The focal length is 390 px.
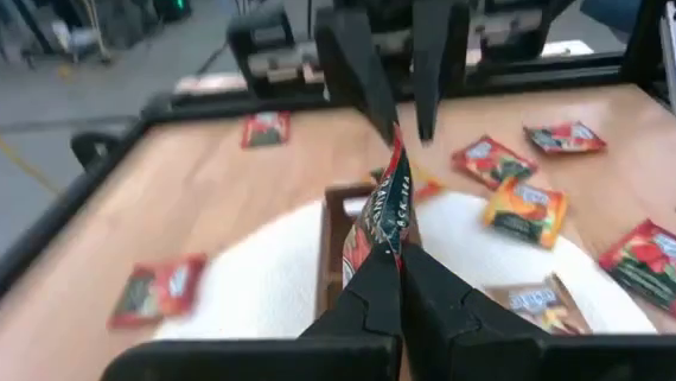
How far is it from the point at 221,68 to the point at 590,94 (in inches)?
115.18

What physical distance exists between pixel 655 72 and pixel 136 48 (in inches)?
165.18

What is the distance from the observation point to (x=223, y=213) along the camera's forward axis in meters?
0.420

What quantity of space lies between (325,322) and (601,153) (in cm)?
44.9

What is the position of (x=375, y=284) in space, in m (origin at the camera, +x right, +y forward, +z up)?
(0.008, 0.077, -0.019)

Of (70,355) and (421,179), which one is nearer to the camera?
(70,355)

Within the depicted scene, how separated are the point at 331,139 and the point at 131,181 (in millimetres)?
259

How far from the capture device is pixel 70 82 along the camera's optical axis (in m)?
3.263

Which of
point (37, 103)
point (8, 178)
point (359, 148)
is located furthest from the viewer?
point (37, 103)

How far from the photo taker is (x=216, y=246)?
381 millimetres

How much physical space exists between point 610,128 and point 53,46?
4.532m

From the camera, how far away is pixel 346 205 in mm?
324

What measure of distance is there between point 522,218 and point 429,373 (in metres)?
0.306

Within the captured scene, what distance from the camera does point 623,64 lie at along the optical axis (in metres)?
0.500

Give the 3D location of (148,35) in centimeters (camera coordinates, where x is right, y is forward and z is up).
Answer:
(-196.5, 403.8, 161.8)

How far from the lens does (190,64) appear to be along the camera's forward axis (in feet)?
10.505

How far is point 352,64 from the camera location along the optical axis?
17.0 cm

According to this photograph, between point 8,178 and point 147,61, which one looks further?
point 147,61

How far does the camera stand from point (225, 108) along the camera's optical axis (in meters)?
0.584

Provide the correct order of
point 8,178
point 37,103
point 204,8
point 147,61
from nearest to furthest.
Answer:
1. point 8,178
2. point 37,103
3. point 147,61
4. point 204,8

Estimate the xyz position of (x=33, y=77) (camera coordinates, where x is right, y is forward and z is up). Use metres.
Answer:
(-2.693, 3.484, 1.000)

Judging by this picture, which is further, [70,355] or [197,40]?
[197,40]

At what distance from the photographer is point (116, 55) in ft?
12.005
